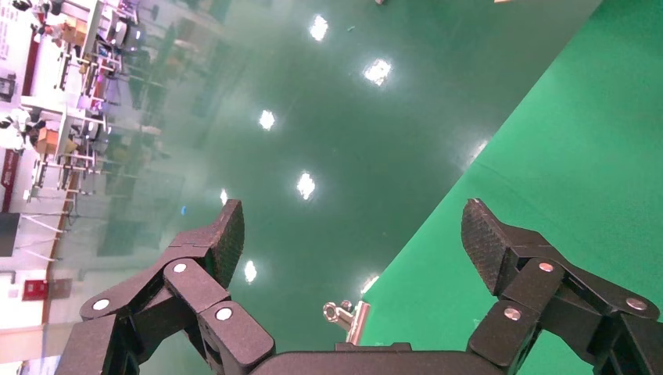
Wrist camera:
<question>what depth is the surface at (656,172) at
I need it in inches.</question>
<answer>8.9 in or so.</answer>
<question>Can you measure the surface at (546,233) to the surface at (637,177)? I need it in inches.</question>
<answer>Close to 2.6 in.</answer>
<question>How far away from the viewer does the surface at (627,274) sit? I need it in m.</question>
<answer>Maybe 0.227 m.</answer>
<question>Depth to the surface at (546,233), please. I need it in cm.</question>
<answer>It's about 25.8 cm away.</answer>
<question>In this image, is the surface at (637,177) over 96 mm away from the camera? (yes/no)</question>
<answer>Yes.</answer>
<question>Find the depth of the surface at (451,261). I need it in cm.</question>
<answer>About 29.7 cm from the camera.</answer>
